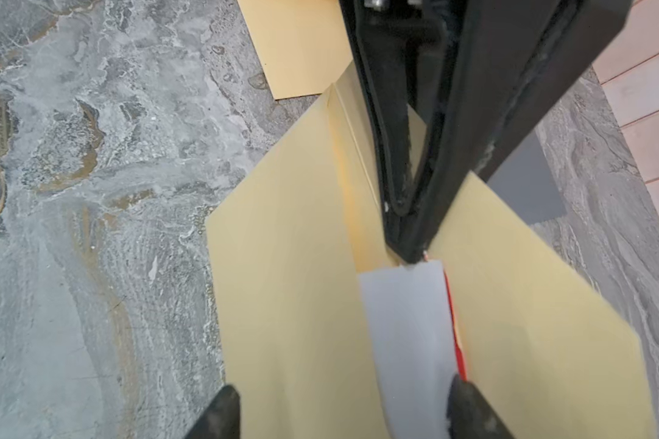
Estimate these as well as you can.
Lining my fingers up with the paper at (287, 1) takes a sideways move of 5.6 centimeters left.
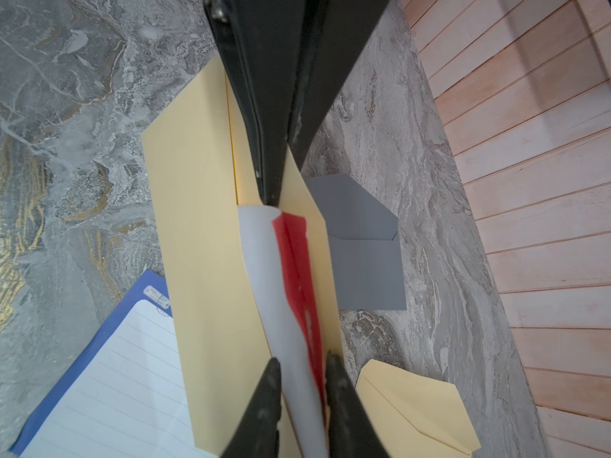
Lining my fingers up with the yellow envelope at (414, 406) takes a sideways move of 13.7 centimeters right.
